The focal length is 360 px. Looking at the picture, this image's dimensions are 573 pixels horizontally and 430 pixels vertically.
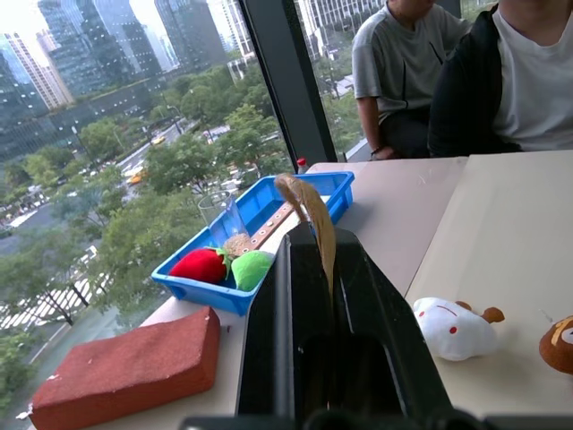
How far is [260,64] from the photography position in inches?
51.33

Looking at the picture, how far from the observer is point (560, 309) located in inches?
14.08

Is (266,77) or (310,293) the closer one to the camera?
(310,293)

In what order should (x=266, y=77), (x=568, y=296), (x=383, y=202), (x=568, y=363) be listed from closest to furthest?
(x=568, y=363), (x=568, y=296), (x=383, y=202), (x=266, y=77)

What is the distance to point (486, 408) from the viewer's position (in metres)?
0.30

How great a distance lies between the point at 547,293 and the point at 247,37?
4.044 feet

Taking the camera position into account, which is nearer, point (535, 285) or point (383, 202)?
point (535, 285)

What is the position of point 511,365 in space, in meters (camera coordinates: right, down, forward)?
(0.212, 0.139, 0.326)

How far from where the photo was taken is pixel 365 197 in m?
0.67

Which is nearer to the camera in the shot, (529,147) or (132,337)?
(132,337)

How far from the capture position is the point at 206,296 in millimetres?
524

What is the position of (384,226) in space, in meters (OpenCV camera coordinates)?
(0.161, 0.014, 0.573)

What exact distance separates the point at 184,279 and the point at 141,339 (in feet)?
0.34

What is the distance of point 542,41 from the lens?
73.0 cm

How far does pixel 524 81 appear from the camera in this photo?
0.78 meters

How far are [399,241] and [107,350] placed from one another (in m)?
0.43

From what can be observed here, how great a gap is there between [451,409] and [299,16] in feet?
4.66

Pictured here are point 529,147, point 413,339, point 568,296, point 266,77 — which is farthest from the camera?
point 266,77

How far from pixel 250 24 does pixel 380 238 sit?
1.06 meters

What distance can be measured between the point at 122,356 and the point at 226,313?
0.477 ft

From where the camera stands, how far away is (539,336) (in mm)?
341

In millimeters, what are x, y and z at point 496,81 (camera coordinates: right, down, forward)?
(489, -315, 805)

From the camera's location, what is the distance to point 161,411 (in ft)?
1.35
